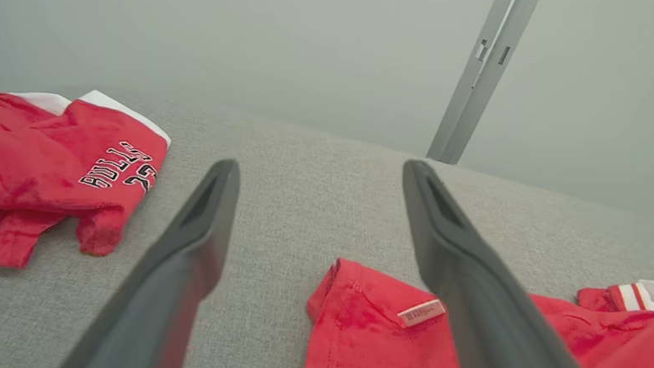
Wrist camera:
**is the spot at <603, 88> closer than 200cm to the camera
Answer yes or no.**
yes

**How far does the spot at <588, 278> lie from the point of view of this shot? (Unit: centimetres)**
about 39.7cm

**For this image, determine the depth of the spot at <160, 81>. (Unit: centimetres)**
about 78.2cm

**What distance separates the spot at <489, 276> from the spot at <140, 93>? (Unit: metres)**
about 0.517m

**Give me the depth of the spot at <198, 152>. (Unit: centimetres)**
about 39.5cm

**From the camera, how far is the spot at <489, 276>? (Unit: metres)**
about 0.076m

